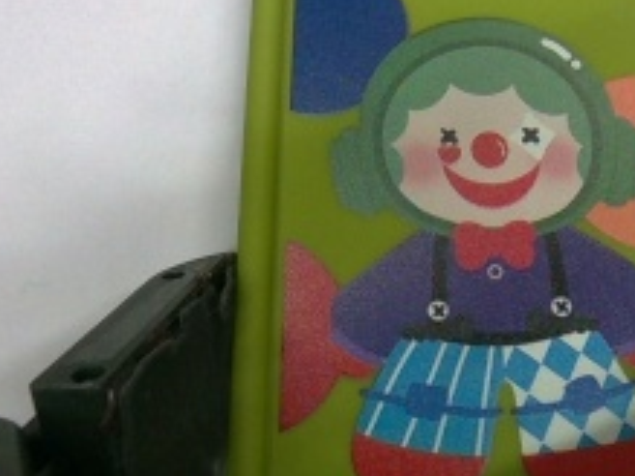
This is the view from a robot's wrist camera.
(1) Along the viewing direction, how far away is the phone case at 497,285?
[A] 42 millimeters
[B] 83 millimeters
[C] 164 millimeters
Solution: [B] 83 millimeters
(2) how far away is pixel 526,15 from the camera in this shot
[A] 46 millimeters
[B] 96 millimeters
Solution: [B] 96 millimeters
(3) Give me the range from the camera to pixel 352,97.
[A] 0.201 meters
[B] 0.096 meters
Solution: [B] 0.096 meters
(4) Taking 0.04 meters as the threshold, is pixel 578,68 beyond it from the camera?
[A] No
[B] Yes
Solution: [B] Yes
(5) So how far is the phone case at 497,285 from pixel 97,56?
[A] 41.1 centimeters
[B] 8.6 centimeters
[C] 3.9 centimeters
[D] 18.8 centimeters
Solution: [B] 8.6 centimeters
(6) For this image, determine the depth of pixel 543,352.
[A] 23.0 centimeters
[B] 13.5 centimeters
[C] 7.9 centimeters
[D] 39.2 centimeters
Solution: [C] 7.9 centimeters
